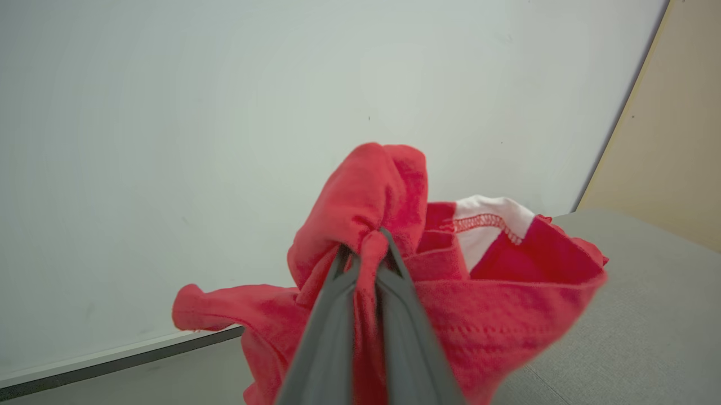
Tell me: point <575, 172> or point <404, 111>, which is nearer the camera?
point <404, 111>
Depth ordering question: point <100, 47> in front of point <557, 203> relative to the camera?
yes
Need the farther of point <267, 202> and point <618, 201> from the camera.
point <618, 201>
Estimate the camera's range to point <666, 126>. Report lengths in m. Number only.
1.004
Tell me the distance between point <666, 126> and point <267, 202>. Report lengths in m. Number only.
1.483
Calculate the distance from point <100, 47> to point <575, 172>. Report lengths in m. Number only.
1.687
